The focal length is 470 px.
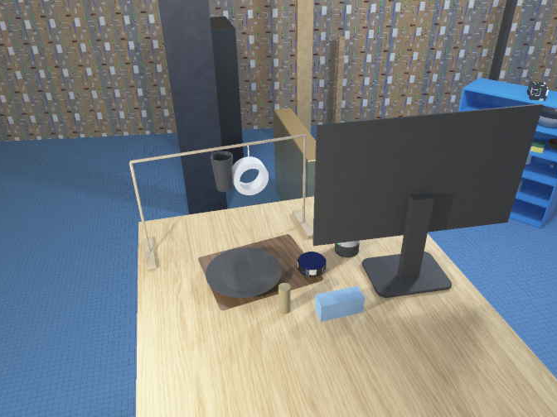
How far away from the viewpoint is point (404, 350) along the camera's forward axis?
1.151 metres

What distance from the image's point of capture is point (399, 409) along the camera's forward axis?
3.340 feet

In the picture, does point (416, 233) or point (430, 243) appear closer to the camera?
point (416, 233)

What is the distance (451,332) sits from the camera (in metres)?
1.199

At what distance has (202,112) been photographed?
2.736 metres

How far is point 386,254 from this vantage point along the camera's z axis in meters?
1.466

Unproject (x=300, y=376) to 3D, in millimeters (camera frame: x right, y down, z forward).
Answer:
(51, 393, 1089)

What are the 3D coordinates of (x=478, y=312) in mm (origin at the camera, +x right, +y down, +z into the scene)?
(529, 276, 1256)

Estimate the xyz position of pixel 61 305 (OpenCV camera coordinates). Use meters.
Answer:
(-1.132, 0.509, 2.389)

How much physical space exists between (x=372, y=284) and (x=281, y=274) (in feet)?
0.859

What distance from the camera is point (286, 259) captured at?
1449 mm

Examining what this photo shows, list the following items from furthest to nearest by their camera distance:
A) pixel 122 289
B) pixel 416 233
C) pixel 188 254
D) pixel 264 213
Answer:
pixel 122 289 > pixel 264 213 > pixel 188 254 > pixel 416 233

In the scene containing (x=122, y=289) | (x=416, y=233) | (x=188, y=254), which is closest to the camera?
(x=416, y=233)

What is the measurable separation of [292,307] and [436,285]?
0.413 metres

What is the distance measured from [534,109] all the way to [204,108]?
6.323 ft

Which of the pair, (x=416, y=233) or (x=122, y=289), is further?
(x=122, y=289)

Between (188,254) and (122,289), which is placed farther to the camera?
(122,289)

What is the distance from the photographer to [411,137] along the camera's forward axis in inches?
44.66

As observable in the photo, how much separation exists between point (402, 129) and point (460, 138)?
159 mm

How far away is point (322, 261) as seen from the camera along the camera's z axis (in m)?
1.385

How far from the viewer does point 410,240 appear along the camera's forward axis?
1.276 metres

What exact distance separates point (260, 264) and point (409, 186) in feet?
1.634

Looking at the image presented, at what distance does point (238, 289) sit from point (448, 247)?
1801 mm
